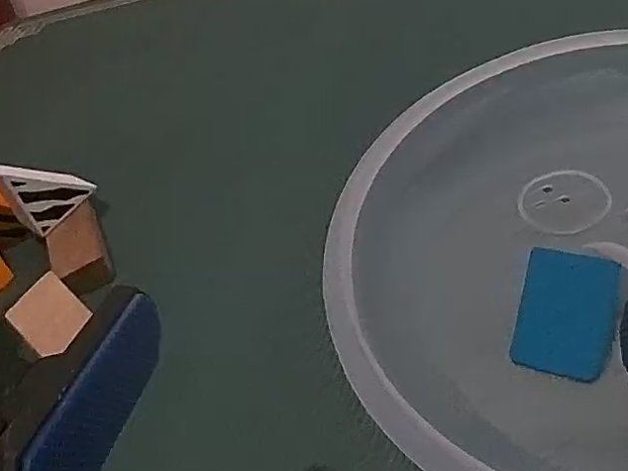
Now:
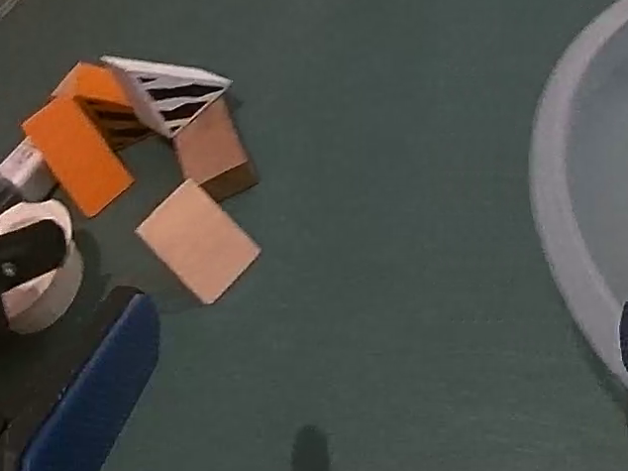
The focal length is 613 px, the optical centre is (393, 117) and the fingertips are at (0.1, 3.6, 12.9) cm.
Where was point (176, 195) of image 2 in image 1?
[38, 286]
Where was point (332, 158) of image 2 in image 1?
[179, 254]
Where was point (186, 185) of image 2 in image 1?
[47, 278]
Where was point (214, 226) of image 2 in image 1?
[71, 316]
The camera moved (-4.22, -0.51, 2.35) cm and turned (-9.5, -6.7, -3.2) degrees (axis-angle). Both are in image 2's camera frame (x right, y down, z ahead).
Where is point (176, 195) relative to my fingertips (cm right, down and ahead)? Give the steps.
In image 1: (38, 286)
Lens distortion: too large to triangulate
Depth ~ 21.8 cm
Right of the camera ~ -8.1 cm
Down from the camera ~ 2.9 cm
Offset = (right, down, depth) - fingertips = (-8.1, 2.9, 21.8) - (0.1, 3.6, 12.9) = (-8.2, -0.7, 8.9) cm
Between the fingers? no
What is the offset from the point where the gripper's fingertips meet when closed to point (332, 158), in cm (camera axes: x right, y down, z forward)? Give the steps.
In image 1: (179, 254)
Lens distortion: too large to triangulate
Depth ~ 25.3 cm
Right of the camera = (x - centre x) * depth / focal length = (332 - 393) * 25.3 / 613 = -2.5 cm
Down from the camera = (y - centre y) * depth / focal length = (158 - 117) * 25.3 / 613 = 1.7 cm
Offset = (right, down, depth) - fingertips = (-2.5, 1.7, 25.3) - (0.1, 3.6, 12.9) = (-2.6, -1.9, 12.4) cm
Between the fingers? no
